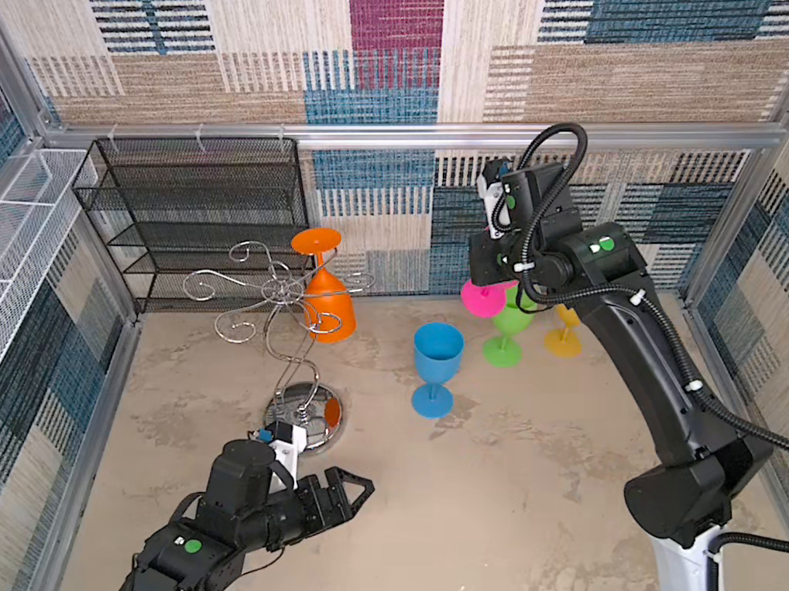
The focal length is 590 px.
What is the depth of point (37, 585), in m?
0.912
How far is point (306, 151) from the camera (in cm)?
102.3
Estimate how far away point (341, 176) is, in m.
1.062
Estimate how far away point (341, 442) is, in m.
1.018
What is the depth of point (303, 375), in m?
0.932
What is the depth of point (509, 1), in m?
0.835
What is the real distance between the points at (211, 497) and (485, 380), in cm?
63.0
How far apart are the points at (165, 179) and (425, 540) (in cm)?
76.3
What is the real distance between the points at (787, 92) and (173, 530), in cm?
110.6
